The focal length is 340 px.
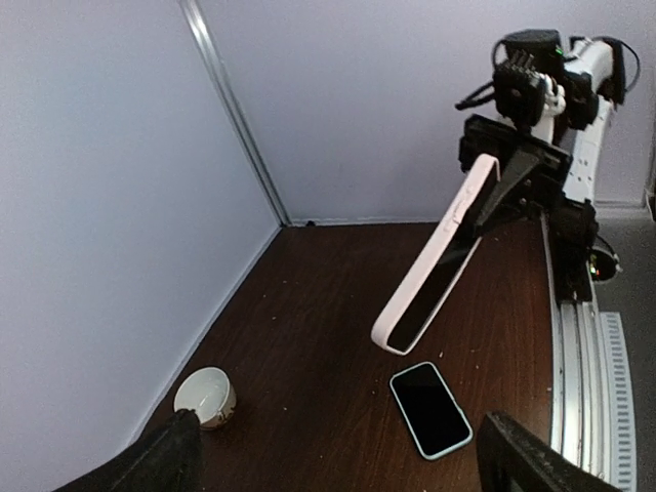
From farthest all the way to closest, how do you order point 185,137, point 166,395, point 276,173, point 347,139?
point 276,173 → point 347,139 → point 185,137 → point 166,395

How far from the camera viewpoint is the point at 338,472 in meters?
0.43

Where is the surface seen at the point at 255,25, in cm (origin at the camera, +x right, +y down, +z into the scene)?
(-19.4, -54.9, 67.9)

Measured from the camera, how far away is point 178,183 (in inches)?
28.53

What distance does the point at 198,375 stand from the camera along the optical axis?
56.9 centimetres

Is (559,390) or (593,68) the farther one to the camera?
(559,390)

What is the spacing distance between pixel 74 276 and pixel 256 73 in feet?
2.06

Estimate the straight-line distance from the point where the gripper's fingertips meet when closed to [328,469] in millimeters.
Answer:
425

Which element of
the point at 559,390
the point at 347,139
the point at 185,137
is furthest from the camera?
the point at 347,139

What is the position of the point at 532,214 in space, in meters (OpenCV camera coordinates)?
(0.172, -0.037, 0.270)

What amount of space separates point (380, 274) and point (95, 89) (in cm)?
71.1

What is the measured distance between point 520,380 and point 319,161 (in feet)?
2.30

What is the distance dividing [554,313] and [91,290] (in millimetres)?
833

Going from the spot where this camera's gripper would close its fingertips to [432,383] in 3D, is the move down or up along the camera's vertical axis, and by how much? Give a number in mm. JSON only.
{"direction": "down", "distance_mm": 138}

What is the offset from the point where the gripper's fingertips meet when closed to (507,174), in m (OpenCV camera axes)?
(0.129, -0.115, 0.144)

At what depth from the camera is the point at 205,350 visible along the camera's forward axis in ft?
2.33

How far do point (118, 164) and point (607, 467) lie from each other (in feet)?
3.13

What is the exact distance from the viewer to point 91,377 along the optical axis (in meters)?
0.52

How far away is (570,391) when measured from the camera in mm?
396

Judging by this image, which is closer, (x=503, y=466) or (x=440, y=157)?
(x=503, y=466)

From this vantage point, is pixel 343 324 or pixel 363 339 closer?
pixel 363 339

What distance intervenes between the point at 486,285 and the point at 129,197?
2.378ft

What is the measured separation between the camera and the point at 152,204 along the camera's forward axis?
66.2 centimetres

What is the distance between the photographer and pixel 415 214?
887 mm

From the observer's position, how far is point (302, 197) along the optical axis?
99.6 centimetres

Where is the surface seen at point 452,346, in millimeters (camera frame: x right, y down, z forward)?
(189, 148, 532)

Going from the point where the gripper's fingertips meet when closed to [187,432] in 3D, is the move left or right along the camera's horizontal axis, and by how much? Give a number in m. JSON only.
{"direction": "left", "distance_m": 0.045}
